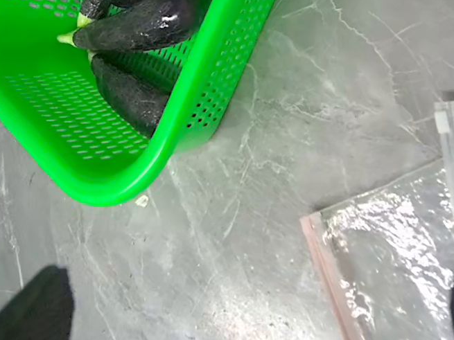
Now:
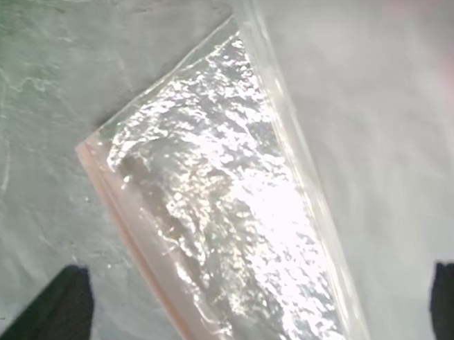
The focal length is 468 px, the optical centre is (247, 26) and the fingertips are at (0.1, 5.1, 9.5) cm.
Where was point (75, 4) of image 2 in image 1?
[319, 121]
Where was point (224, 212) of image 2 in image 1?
[403, 301]
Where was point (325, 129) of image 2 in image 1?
out of view
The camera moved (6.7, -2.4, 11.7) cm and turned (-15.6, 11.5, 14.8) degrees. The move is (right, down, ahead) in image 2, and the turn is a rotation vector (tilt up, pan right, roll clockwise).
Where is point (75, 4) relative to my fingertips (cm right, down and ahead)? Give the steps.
Match in image 1: (319, 121)
Lens distortion: small
With the camera's turn undone = (319, 121) rotated by (15.6, -11.5, -14.8) degrees = (230, -16)
Parallax in x = 230 - 75 = 155 px
Pixels from centre = 230 - 247 = -17 px
Depth = (focal length * move right - pixels from centre * move ahead) / parallax = (468 * 6.7 - (-17) * 11.7) / 155 = (3135.6 - (-198.9)) / 155 = 3334.5 / 155 = 21.5 cm
Right of the camera = (x - centre x) * depth / focal length = (75 - 247) * 21.5 / 468 = -7.9 cm
Down from the camera = (y - centre y) * depth / focal length = (4 - 26) * 21.5 / 468 = -1.0 cm
From the fingertips = (right, down, depth) - fingertips = (-7.9, -1.0, 21.5) - (0.1, 5.1, 9.5) = (-8.0, -6.1, 12.0) cm
Between the fingers? no
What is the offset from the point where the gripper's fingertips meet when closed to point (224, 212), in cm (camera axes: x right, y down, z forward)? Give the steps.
Match in image 1: (403, 301)
Lens distortion: small
With the camera's turn undone = (403, 301) rotated by (15.6, -11.5, -14.8) degrees = (334, 113)
Parallax in x = 334 - 224 = 110 px
Pixels from centre = 334 - 247 = 87 px
Depth = (focal length * move right - pixels from centre * move ahead) / parallax = (468 * 6.7 - 87 * 11.7) / 110 = (3135.6 - 1017.9) / 110 = 2117.7 / 110 = 19.3 cm
Right of the camera ≈ -1.0 cm
Down from the camera ≈ 7.2 cm
From the fingertips = (right, down, depth) - fingertips = (-1.0, 7.2, 19.3) - (0.1, 5.1, 9.5) = (-1.1, 2.1, 9.8) cm
Between the fingers? no
